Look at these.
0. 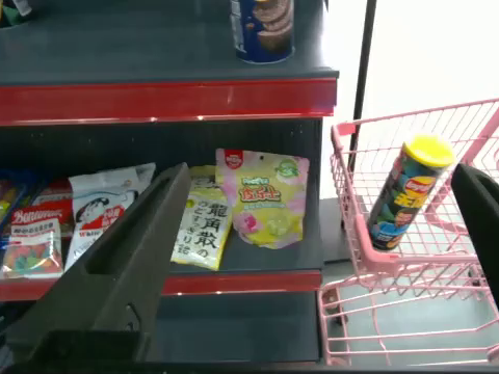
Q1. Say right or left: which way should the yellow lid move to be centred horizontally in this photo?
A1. Left.

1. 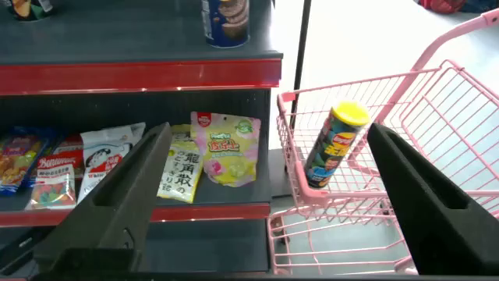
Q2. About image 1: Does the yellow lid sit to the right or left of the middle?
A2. Right.

